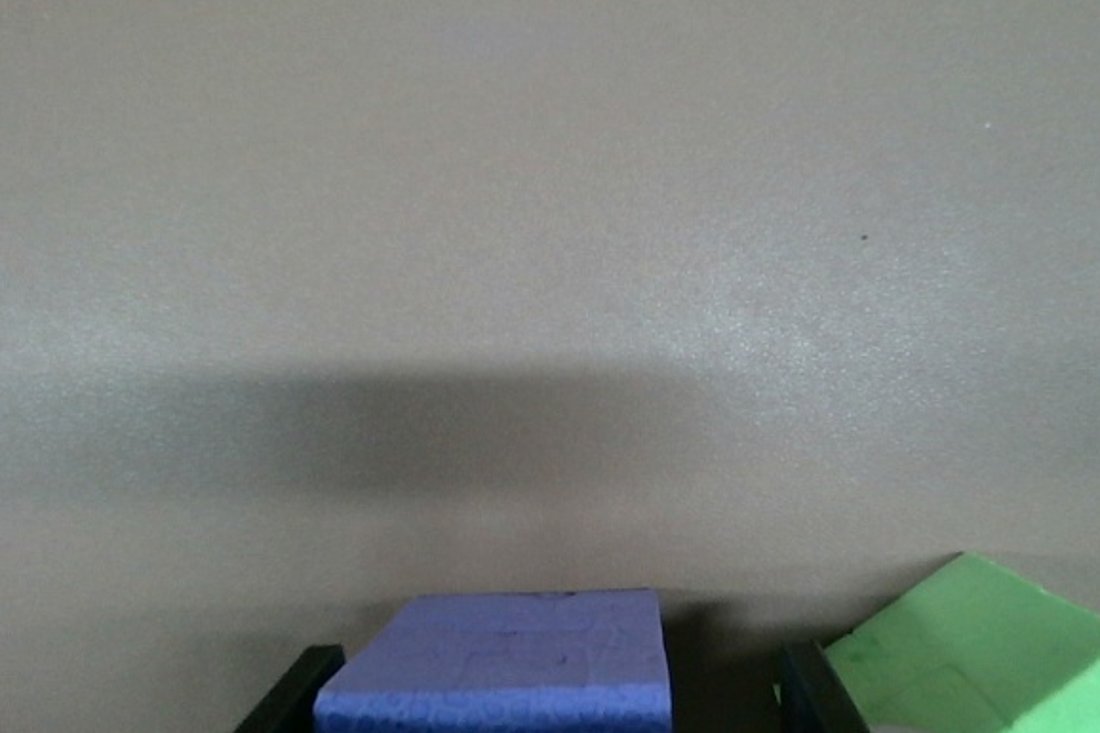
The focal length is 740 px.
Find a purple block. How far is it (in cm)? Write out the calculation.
Pixel: (491, 716)
Edges: (314, 714), (670, 714)
Apparent size = 670 - 314 = 356 px
Real size ≈ 5.6 cm
Depth = focal length * real size / apparent size = 740 * 5.6 / 356 = 11.6 cm
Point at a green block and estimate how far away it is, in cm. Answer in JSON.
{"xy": [979, 659], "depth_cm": 13.6}
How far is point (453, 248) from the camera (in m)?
0.173
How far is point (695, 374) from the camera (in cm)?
17.3
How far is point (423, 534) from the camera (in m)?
0.174
